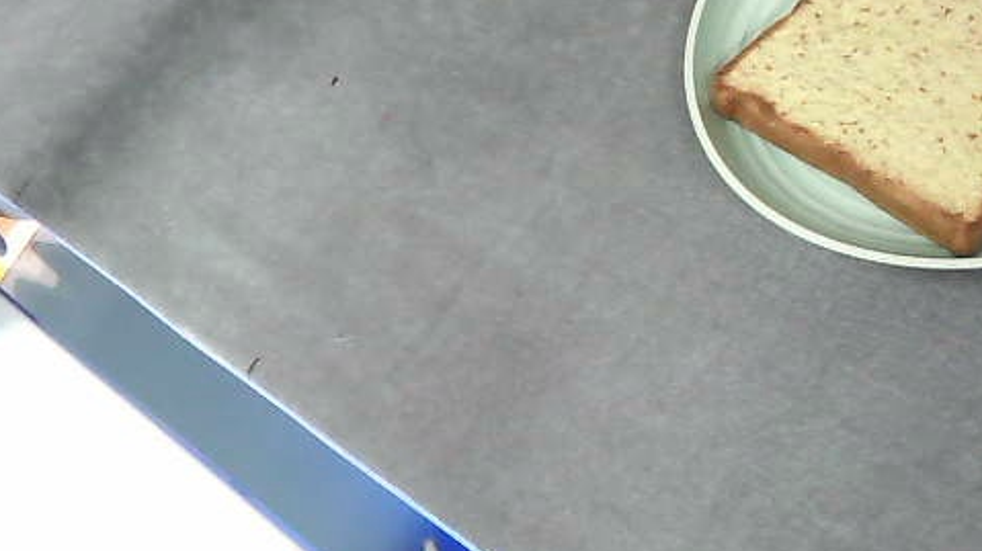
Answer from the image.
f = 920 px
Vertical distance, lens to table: 349 millimeters
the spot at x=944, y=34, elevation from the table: 21 millimeters
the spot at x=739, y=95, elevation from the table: 27 millimeters
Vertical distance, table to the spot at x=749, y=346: 0 millimeters
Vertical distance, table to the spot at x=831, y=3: 23 millimeters
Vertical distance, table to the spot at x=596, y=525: 0 millimeters
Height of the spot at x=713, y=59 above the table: 19 millimeters
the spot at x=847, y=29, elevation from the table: 24 millimeters
